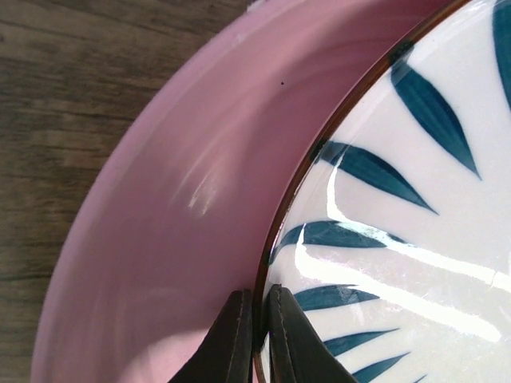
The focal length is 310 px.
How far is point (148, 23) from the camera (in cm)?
7.2
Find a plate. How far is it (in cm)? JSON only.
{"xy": [168, 234], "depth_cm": 8.3}
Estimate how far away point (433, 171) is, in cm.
9.2
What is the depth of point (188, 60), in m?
0.077
